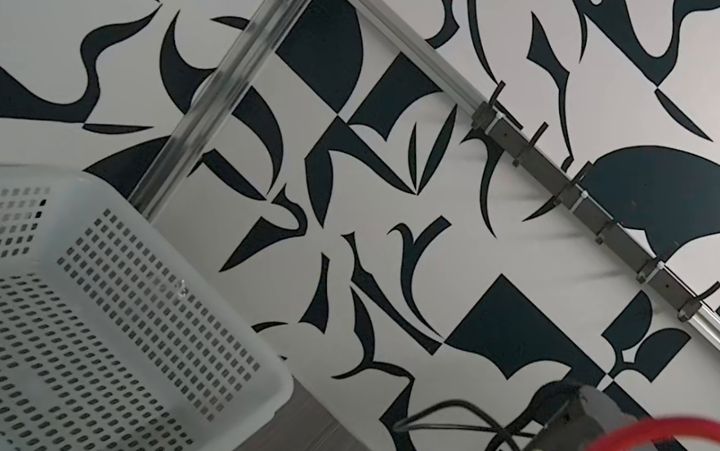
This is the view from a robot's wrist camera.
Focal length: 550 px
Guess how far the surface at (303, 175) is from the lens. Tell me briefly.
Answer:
Depth: 88.5 centimetres.
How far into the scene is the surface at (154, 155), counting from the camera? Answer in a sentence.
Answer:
I'd say 93.5 centimetres.
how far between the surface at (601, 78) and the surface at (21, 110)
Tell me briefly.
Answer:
Around 66.5 centimetres.
